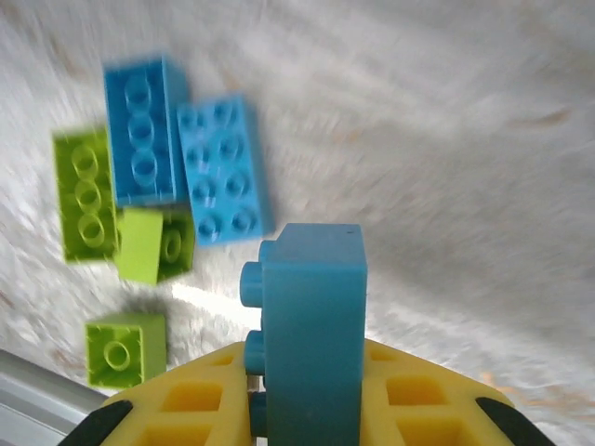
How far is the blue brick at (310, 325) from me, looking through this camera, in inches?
2.6 in
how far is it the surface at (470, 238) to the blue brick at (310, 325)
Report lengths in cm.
11.8 cm
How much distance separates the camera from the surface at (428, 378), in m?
0.069 m
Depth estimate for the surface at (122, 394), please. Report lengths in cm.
6.7 cm
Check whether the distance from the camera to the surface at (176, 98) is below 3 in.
nope
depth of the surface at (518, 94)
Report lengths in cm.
15.2 cm
